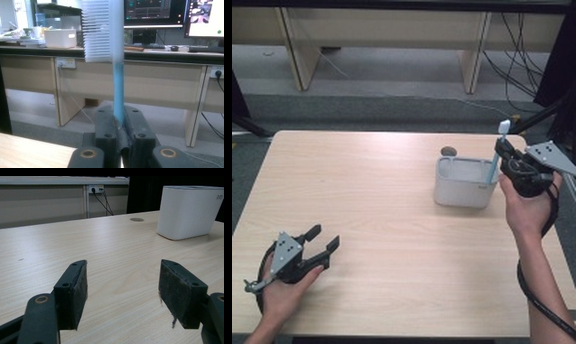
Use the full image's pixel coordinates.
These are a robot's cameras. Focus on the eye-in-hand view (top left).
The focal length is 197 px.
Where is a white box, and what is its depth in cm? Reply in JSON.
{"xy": [61, 38], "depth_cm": 156.0}
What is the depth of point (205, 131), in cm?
178.1
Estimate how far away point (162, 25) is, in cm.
164.5
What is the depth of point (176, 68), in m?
1.36
